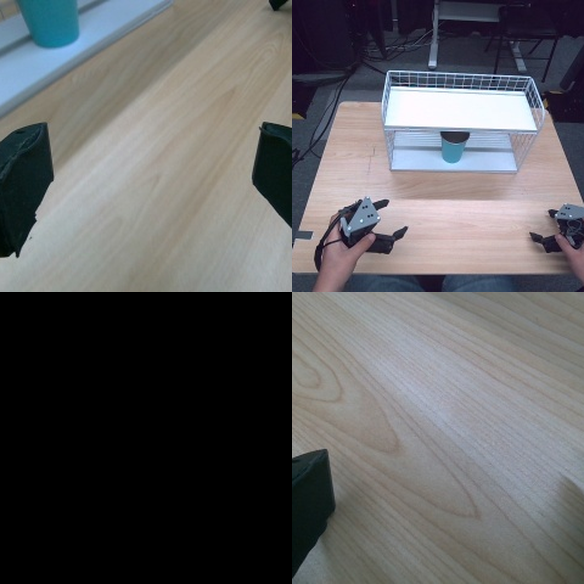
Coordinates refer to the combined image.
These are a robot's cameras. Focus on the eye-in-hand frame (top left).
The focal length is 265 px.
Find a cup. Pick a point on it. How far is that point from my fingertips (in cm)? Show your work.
Where the fingertips would meet: pixel (158, 150), depth ~ 11.2 cm
Cup: pixel (49, 21), depth ~ 30.1 cm
Ahead = object depth - fingertip depth = 30.1 - 11.2 = 18.9 cm
Right of the fingertips ~ -10.8 cm
Down from the fingertips ~ -14.5 cm
Total distance = sqrt(ahead**2 + right**2 + down**2) = sqrt(18.9**2 + (-10.8)**2 + (-14.5)**2) = 26.2 cm
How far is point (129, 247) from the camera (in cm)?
18.7
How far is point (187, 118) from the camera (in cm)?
26.7
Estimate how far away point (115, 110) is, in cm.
27.6
